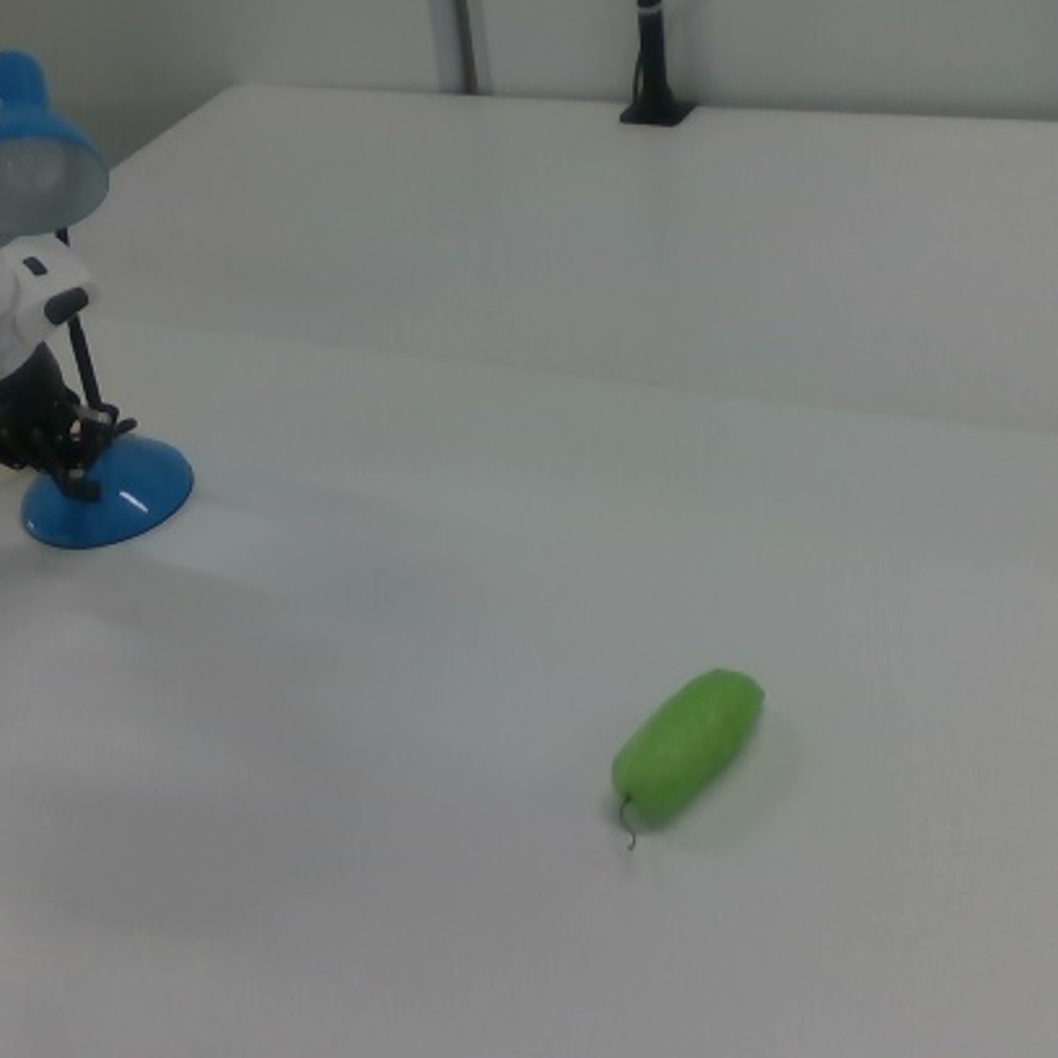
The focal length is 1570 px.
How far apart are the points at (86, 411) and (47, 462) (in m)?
0.071
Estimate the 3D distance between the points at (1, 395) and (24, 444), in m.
0.087
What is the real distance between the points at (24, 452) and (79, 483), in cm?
6.1
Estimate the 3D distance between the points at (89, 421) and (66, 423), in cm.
1.7
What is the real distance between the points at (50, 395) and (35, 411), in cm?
1.6
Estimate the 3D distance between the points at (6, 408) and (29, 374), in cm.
3.0
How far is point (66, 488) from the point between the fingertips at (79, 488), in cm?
1.9
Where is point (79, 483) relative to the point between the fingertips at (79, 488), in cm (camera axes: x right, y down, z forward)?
0.5, -0.5, -1.9
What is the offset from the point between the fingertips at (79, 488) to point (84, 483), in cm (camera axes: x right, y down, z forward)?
0.9, -0.5, -2.0
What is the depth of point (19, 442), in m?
1.166
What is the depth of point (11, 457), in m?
1.194
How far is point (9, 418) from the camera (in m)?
1.109
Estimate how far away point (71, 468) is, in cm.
119.9
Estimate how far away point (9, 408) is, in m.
1.102
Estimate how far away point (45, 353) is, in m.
1.115
